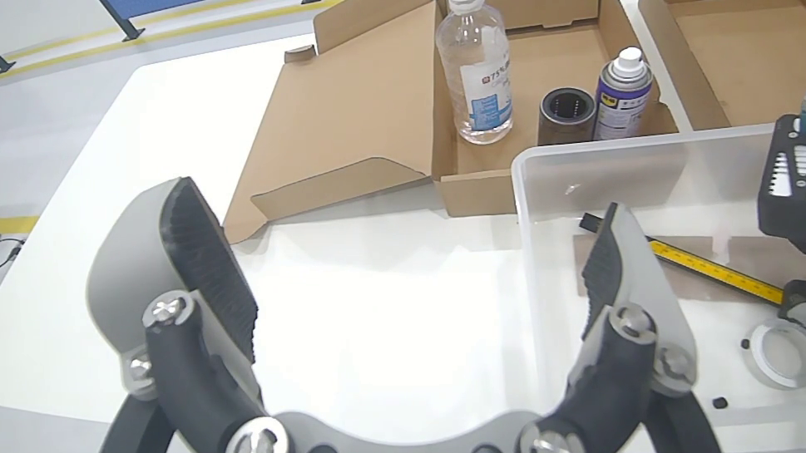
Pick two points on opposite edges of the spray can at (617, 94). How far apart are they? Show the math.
Real size ≈ 4.3 cm
Opposite edges: (598, 90), (647, 100)
Size in the image = √((647 - 598)² + (100 - 90)²) = 50 px
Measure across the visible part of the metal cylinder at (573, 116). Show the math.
Real size ≈ 4.8 cm
Opposite edges: (539, 116), (594, 116)
Size in the image = 594 - 539 = 55 px
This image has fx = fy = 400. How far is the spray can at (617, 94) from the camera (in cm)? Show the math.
Depth = focal length × real size / size in the image = 400 × 4.3 / 50 = 34.4 cm
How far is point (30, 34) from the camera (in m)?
3.142
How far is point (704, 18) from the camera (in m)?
0.498
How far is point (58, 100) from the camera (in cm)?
258.2
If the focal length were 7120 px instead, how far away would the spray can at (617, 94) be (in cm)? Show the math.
Depth = focal length × real size / size in the image = 7120 × 4.3 / 50 = 612.3 cm
